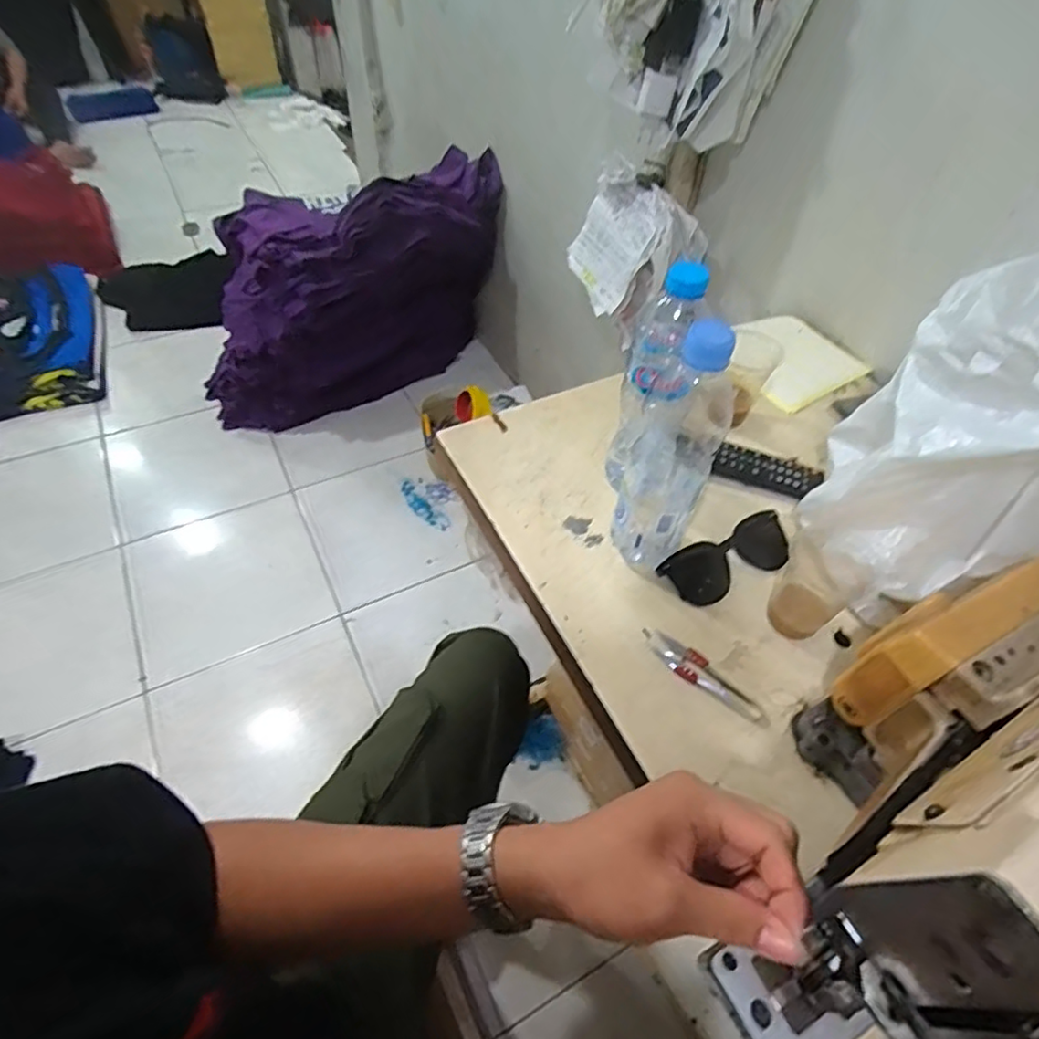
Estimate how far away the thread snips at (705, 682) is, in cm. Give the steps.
Edges: (643, 633), (768, 720)
Real size ≈ 12.9 cm
Apparent size = sqrt((768 - 643)^2 + (720 - 633)^2) = 152 px
Focal length ≈ 600 px
Distance from the camera = focal length * real size / apparent size = 600 * 12.9 / 152 = 50.9 cm
